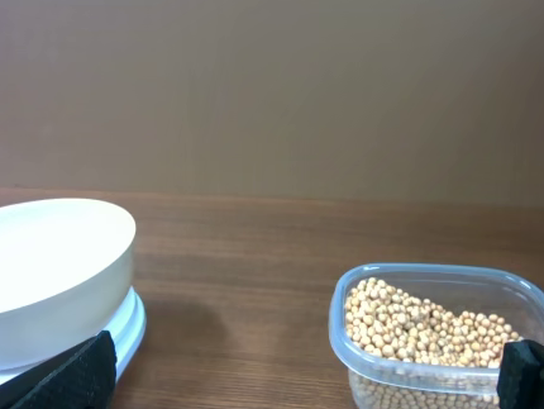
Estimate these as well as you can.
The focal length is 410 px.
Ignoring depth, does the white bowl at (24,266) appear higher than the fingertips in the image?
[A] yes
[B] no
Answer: A
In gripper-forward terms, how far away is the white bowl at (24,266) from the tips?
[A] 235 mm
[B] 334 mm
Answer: A
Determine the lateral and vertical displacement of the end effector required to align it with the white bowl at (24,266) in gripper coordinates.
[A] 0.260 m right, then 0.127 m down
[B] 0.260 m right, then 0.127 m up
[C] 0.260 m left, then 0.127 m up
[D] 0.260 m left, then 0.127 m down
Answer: D
